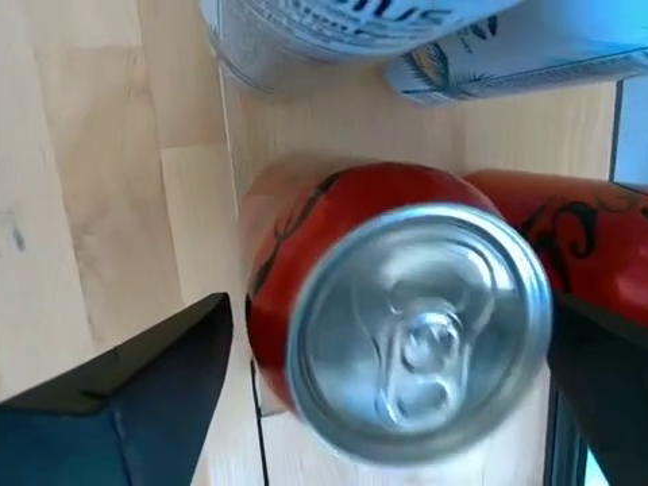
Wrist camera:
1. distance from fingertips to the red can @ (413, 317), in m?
0.02 meters
